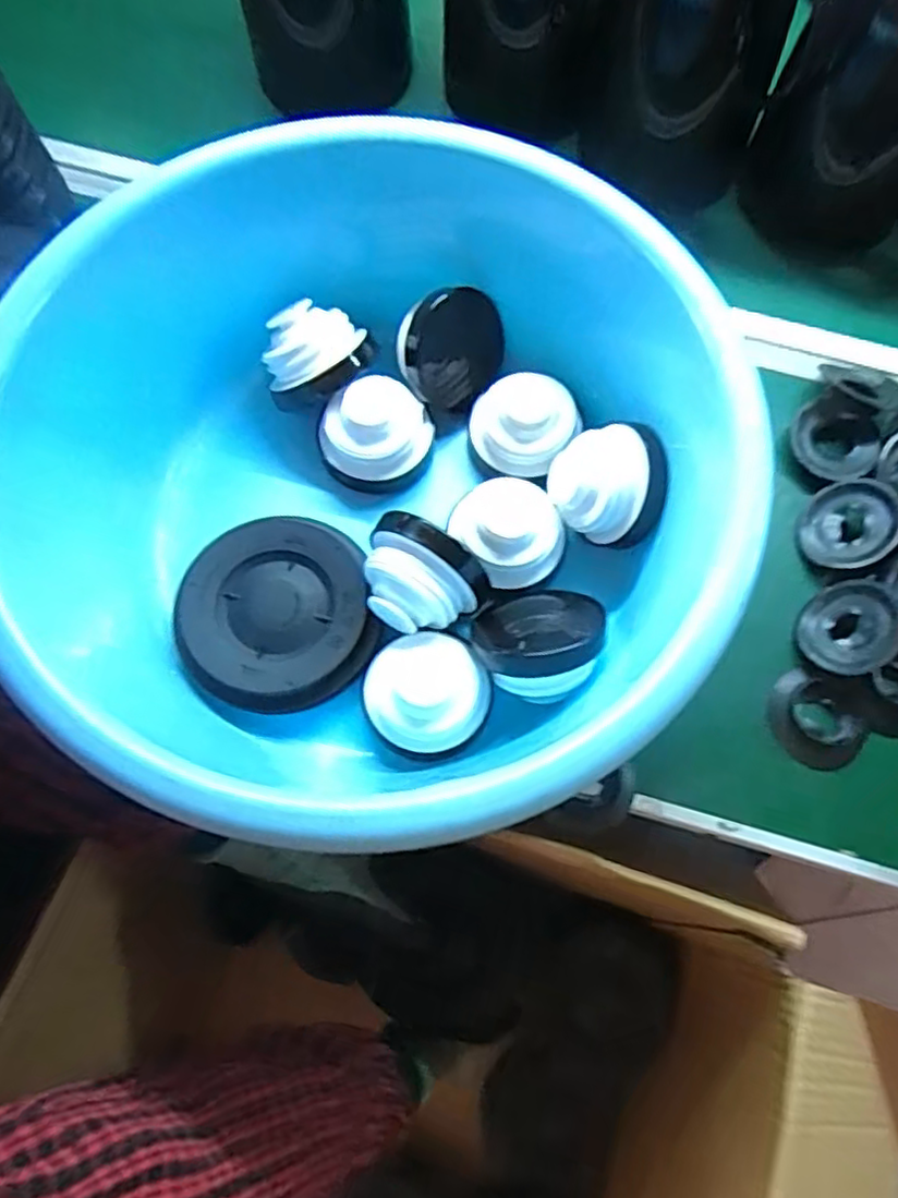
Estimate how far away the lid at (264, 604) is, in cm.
43.9
